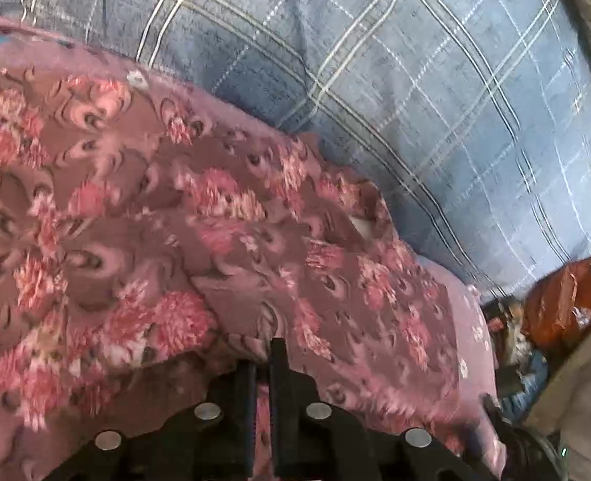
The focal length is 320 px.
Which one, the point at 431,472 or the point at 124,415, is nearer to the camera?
the point at 431,472

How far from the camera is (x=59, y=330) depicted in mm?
82

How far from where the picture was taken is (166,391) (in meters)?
0.10

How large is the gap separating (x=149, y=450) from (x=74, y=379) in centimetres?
4.2

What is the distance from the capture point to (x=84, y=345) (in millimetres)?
86

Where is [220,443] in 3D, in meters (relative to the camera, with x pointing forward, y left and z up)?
(0.065, 0.017, -0.049)

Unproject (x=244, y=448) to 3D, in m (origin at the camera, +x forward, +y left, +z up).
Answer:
(0.065, 0.011, -0.050)

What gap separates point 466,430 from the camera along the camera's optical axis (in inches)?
9.73

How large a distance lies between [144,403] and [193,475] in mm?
51

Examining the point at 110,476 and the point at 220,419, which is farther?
the point at 220,419

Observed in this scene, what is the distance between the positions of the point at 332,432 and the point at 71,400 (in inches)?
3.18

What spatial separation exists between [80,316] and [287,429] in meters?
0.08

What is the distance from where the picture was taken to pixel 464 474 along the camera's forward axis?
0.05 meters

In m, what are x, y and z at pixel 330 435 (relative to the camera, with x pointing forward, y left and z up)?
(0.066, -0.009, -0.046)

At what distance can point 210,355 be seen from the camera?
0.12 m

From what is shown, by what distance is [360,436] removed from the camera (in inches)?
2.56

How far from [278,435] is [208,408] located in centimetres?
2.0

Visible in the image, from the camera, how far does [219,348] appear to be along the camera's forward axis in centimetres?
12.0

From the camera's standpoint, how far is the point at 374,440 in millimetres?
68

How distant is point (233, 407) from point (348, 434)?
33mm
